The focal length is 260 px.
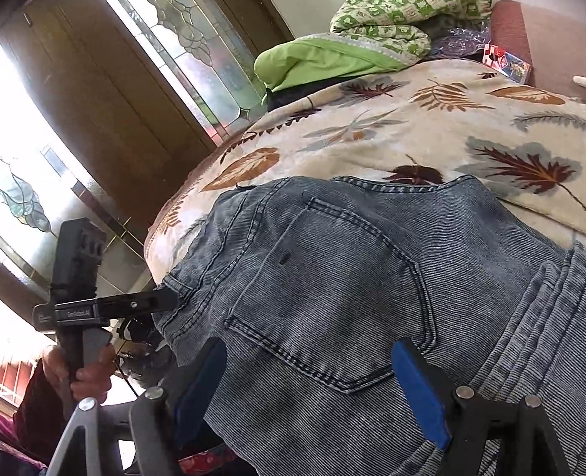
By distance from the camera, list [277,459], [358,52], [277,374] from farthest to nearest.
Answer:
1. [358,52]
2. [277,374]
3. [277,459]

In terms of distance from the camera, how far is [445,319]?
126 mm

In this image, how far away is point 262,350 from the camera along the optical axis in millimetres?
156

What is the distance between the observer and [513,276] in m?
0.118

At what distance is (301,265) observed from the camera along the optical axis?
6.92 inches

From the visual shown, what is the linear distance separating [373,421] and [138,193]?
96.2 cm

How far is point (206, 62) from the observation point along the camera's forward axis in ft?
2.647

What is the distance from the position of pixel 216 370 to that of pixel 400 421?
97 millimetres

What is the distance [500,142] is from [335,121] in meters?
0.284

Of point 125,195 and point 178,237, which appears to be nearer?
point 178,237

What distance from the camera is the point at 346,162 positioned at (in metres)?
0.288

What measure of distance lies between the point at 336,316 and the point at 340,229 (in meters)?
0.062

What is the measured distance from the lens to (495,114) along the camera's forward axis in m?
0.256

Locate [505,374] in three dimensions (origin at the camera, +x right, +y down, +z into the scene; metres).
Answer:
(0.111, 0.067, 0.086)

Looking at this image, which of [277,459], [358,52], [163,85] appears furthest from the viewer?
[163,85]

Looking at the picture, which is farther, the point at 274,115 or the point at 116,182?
the point at 116,182

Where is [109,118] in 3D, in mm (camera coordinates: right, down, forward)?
(-629, -432, 652)

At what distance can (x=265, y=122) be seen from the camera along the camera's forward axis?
1.777ft

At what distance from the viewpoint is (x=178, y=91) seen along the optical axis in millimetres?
785

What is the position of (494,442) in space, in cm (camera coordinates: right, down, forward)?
(9.7, 9.5, 6.5)

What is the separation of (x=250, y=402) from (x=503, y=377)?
0.149 m

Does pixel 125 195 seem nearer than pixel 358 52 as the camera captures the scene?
No

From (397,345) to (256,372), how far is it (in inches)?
3.67
